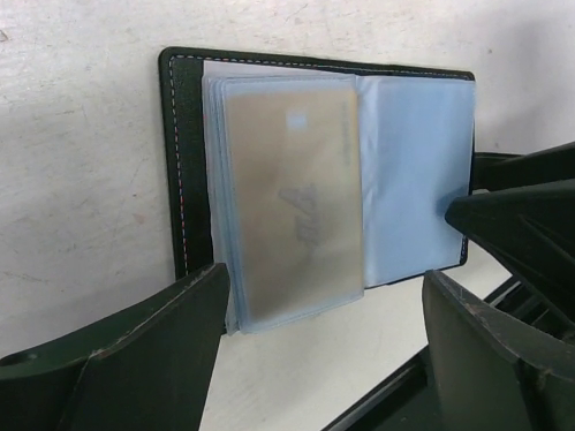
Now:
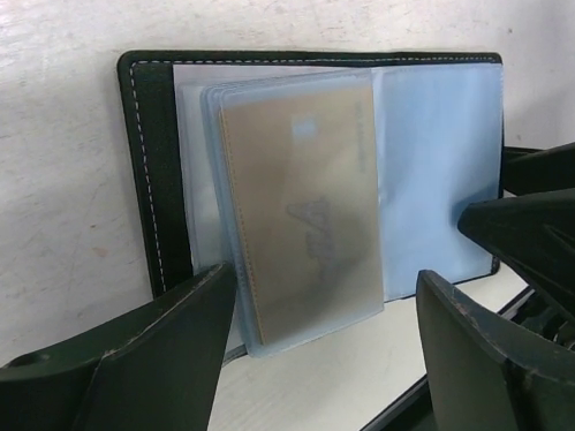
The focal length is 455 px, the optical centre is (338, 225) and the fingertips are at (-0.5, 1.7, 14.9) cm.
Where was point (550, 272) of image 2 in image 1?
[523, 257]
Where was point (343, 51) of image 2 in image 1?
[347, 60]
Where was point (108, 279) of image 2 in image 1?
[143, 243]
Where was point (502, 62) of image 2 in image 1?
[476, 80]
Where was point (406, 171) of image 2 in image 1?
[394, 168]
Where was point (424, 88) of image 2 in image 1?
[412, 97]
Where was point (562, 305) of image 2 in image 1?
[535, 286]
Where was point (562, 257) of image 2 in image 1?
[533, 242]
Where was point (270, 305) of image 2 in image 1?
[262, 283]
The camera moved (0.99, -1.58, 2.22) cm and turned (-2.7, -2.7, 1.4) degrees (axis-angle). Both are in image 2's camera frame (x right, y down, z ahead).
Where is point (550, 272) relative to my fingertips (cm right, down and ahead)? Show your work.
In image 1: (523, 257)
Lens distortion: small
Corrected for the turn = (523, 257) rotated by (2.7, 2.7, -1.4) degrees = (549, 231)
Parallax in y = 231 - 272 = -41 px
Pixels from centre = 231 - 225 = 6 px
Depth = (focal length × move down - pixels from centre × move ahead) / parallax = (455 × (-1.58) - 6 × 2.22) / (-41) = (-718.9 - 13.32) / (-41) = -732.22 / (-41) = 17.9 cm
Right of the camera = (x - centre x) × depth / focal length = (550 - 338) × 17.9 / 455 = 8.3 cm
Down from the camera = (y - centre y) × depth / focal length = (272 - 225) × 17.9 / 455 = 1.8 cm
Offset = (right, down, depth) - fingertips = (8.3, 1.8, 17.9) - (-0.5, 1.7, 14.9) = (8.8, 0.1, 3.0) cm
Between the fingers? no
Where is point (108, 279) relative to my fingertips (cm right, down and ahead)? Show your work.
In image 1: (143, 243)
Lens distortion: small
Corrected for the turn = (143, 243) rotated by (2.7, 2.7, -1.4) degrees = (168, 226)
Parallax in x = 168 - 108 = 60 px
Pixels from centre = 168 - 338 = -170 px
Depth = (focal length × move right - pixels from centre × move ahead) / parallax = (455 × 0.99 - (-170) × 2.22) / 60 = (450.45 - (-377.4)) / 60 = 827.85 / 60 = 13.8 cm
Right of the camera = (x - centre x) × depth / focal length = (108 - 338) × 13.8 / 455 = -7.0 cm
Down from the camera = (y - centre y) × depth / focal length = (279 - 225) × 13.8 / 455 = 1.6 cm
Offset = (right, down, depth) - fingertips = (-7.0, 1.6, 13.8) - (-0.5, 1.7, 14.9) = (-6.5, -0.1, -1.1) cm
Between the fingers? no
